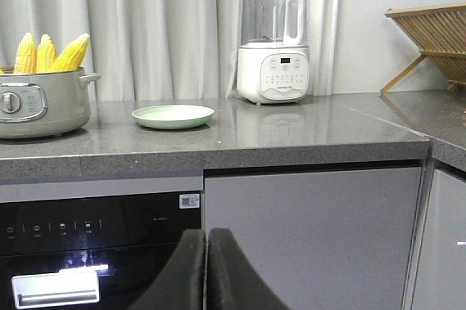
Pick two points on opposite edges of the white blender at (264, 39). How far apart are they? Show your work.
Real size ≈ 21.0 cm
Endpoints: (241, 39), (307, 39)
Size in pixels = 307 − 241 = 66 px
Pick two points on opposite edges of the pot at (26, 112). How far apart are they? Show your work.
Real size ≈ 12.1 cm
Endpoints: (26, 73), (27, 136)
Size in pixels = √((27 − 26)² + (136 − 73)²) = 63 px
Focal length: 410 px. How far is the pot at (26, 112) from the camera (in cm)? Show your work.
Distance from the camera = focal length × real size / size in pixels = 410 × 12.1 / 63 = 78.7 cm
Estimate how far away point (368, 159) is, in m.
0.80
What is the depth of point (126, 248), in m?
0.80
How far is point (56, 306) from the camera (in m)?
0.82
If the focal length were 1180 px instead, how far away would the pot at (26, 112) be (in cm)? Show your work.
Distance from the camera = focal length × real size / size in pixels = 1180 × 12.1 / 63 = 226.6 cm
